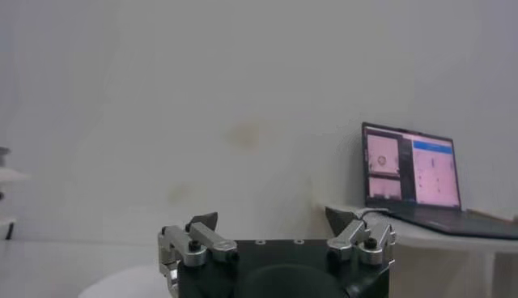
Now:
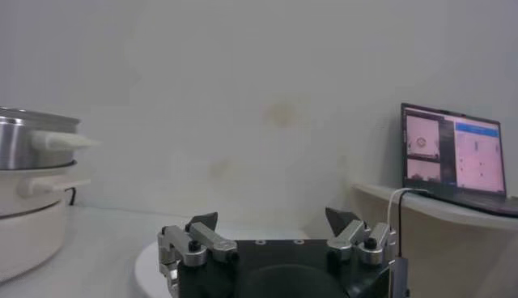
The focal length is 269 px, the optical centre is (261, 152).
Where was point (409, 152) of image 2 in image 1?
[370, 171]
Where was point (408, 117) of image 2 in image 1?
[369, 136]
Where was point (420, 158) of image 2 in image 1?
[381, 176]
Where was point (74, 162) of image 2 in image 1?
[2, 195]
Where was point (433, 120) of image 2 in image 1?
[392, 138]
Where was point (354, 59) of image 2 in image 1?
[316, 80]
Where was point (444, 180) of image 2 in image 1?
[405, 198]
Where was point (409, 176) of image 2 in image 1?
[372, 195]
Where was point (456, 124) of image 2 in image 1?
[413, 142]
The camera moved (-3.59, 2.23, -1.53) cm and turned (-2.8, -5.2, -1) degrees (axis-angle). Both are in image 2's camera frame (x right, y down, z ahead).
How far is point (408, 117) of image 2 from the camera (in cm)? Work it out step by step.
Match in image 1: (369, 136)
Lens distortion: small
Without the rotation = (369, 136) rotated by (2.8, 5.2, 1) degrees = (399, 124)
Parallax in x = 399 - 408 = -9 px, too small to triangulate
Depth by eye ≈ 76.0 cm
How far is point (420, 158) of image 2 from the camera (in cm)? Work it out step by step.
Match in image 1: (381, 176)
Lens distortion: small
Without the rotation = (381, 176) rotated by (2.8, 5.2, 1) degrees = (411, 166)
Parallax in x = 411 - 420 = -9 px, too small to triangulate
Depth by eye ≈ 73.7 cm
